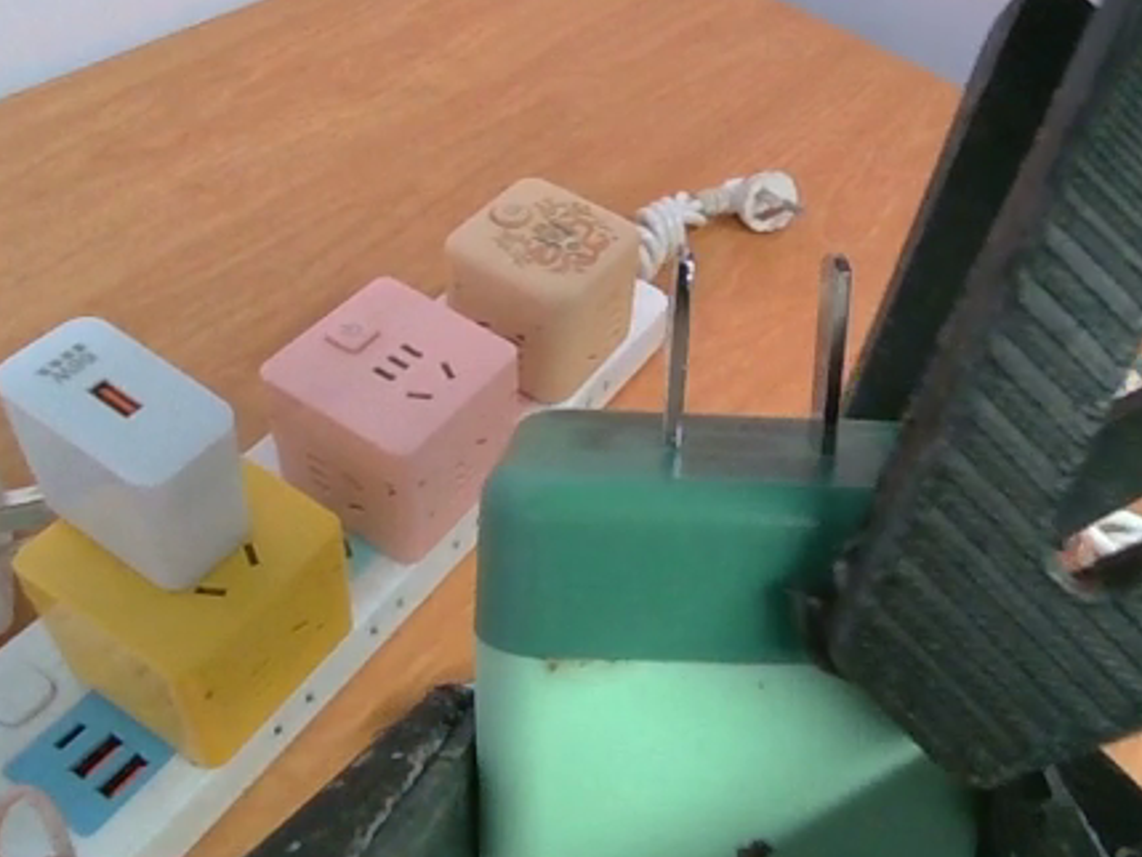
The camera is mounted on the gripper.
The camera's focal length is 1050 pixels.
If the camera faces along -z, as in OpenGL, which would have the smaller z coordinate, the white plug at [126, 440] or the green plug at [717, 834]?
the white plug
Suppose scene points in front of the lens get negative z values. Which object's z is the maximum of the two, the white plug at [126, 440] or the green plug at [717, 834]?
the green plug
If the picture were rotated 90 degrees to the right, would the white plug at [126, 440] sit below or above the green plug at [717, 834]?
above
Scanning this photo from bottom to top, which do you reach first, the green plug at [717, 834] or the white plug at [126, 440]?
the green plug
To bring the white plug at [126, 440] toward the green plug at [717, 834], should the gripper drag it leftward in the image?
no
